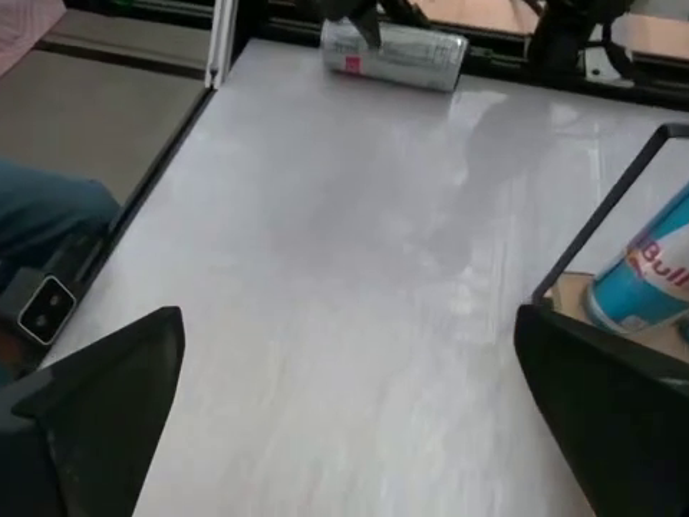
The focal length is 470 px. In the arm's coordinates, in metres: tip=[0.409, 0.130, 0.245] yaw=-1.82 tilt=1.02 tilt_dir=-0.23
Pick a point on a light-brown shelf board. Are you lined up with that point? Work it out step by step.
Light-brown shelf board: at (572, 289)
Spot straight below the gripper: below the picture
Offset right in the picture ≈ 0.177 m
Offset up in the picture ≈ 0.138 m
Picture right, in the arm's axes = (cos(yaw), sin(yaw)) = (cos(-1.82), sin(-1.82)) = (-0.247, -0.969)
Picture up, in the arm's axes = (-sin(yaw), cos(yaw)) = (0.969, -0.247)
Move = offset right * picture right + offset up * picture up = 0.177 * (-0.247, -0.969) + 0.138 * (0.969, -0.247) = (0.090, -0.206) m
Target = tip + move = (0.409, 0.130) + (0.090, -0.206) = (0.499, -0.076) m
Distance to move = sqrt(0.090^2 + (-0.206)^2) = 0.225 m
Lined up (within 0.02 m)? 0.225 >= 0.02, so no
